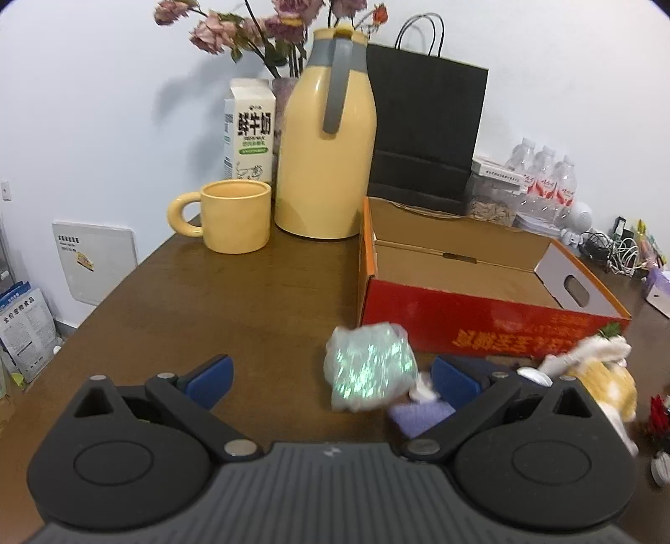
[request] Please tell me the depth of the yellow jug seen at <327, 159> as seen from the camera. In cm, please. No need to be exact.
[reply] 39 cm.
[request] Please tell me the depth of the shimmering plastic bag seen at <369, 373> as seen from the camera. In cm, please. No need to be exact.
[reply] 19 cm.
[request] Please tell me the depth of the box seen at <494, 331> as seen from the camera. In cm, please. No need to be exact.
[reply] 25 cm.
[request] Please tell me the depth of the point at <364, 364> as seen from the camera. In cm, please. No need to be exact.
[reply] 19 cm.
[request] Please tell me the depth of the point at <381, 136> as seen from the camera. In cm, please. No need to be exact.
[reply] 51 cm.
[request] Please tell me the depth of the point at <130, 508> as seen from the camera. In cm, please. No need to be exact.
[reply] 3 cm.
